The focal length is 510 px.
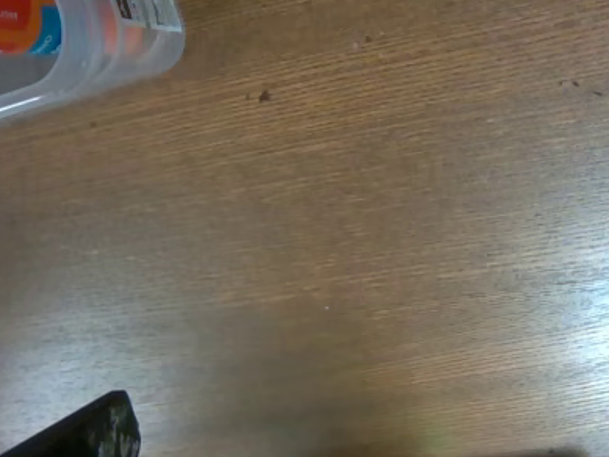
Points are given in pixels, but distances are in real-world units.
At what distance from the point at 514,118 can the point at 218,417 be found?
236 millimetres

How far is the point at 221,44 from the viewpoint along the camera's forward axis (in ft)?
0.79

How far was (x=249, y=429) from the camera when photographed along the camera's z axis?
0.31 meters

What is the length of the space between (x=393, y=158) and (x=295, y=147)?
0.05m

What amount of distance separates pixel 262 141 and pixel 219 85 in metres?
0.03

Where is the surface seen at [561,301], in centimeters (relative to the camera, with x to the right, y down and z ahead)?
(13.2, 3.7, 24.7)

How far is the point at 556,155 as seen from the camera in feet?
0.74

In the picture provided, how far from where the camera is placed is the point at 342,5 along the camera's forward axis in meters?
0.23

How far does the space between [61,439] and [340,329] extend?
20.7 cm

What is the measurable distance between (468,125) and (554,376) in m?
0.14

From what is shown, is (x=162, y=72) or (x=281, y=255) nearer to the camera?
(x=162, y=72)

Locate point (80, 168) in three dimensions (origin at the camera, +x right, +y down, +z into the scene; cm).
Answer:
(-11.5, -3.1, 27.6)

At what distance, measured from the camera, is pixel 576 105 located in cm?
21.9

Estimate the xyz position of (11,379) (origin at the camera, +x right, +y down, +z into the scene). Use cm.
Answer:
(-17.8, 9.3, 32.8)

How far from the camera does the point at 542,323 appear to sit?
0.829 feet

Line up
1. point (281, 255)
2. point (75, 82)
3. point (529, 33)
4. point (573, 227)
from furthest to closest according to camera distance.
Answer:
point (281, 255) > point (573, 227) > point (529, 33) > point (75, 82)

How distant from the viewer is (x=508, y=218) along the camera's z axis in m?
0.24

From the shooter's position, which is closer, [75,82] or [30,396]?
[75,82]

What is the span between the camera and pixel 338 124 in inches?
9.55

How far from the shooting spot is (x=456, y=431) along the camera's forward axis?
0.925 ft

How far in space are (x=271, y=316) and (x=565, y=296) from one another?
0.510 feet

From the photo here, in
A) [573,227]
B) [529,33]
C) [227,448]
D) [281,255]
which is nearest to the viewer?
[529,33]

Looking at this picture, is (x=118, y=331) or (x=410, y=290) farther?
(x=118, y=331)
